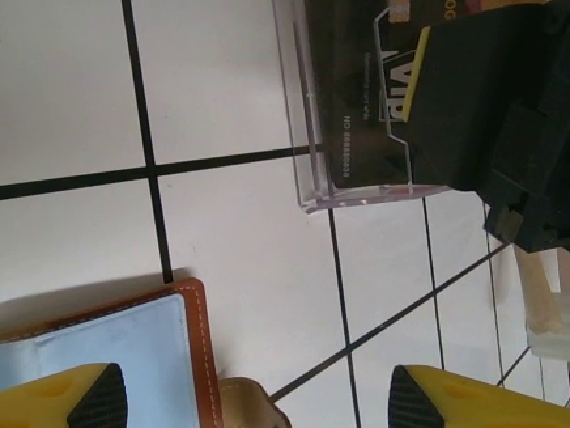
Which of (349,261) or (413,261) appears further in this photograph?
(413,261)

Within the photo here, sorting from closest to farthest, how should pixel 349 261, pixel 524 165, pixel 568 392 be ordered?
1. pixel 524 165
2. pixel 349 261
3. pixel 568 392

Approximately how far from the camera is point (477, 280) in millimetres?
390

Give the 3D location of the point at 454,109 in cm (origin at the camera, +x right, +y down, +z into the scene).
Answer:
(5.2, -3.2, 16.1)

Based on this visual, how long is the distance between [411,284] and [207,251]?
6.33 inches

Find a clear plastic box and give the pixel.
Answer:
(288, 54)

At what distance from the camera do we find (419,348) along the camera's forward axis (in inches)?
12.46

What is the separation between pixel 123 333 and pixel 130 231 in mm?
33

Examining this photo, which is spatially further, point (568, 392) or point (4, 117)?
point (568, 392)

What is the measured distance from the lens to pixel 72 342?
0.486ft

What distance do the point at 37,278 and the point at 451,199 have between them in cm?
28.6

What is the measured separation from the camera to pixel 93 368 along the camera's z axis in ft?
0.278

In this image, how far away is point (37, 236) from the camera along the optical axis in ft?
0.469

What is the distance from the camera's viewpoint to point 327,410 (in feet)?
0.806

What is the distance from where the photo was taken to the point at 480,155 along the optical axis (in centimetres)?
15.6

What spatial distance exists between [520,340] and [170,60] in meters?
0.406

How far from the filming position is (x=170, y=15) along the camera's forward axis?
0.181 meters

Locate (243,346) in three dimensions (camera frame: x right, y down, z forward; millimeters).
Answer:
(-16, 52, 205)
